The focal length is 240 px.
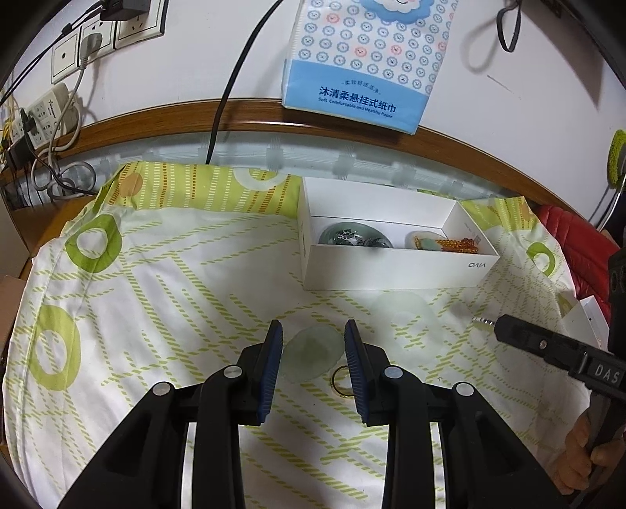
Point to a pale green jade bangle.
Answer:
(311,358)

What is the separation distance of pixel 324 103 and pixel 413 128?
0.318 feet

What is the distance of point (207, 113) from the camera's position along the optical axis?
0.218 meters

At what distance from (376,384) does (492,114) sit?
0.420 metres

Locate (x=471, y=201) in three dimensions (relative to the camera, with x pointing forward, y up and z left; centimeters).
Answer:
(32.2, 10.5, -25.6)

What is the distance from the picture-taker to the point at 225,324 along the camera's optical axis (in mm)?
150

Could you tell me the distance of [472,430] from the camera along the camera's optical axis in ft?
0.148

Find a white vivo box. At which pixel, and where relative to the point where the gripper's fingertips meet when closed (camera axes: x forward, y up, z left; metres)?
(395, 268), offset (0.043, 0.033, -0.062)

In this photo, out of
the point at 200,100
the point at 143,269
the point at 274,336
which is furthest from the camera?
the point at 200,100

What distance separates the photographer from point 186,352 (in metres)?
0.130

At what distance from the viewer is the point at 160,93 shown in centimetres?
21.0

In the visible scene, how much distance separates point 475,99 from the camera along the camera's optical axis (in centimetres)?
23.1

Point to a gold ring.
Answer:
(340,382)

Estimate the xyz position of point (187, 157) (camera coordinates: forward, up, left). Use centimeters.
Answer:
(28.1, 15.3, 17.8)

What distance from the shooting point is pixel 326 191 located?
0.731 feet

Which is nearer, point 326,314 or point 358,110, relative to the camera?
point 326,314

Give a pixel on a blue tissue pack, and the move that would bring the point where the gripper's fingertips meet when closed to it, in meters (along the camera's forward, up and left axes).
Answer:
(360, 67), offset (0.032, 0.218, -0.043)

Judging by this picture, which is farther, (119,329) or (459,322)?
(459,322)

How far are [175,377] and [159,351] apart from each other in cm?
2.2

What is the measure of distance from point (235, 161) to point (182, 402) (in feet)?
1.010

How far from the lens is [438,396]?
6.7 centimetres
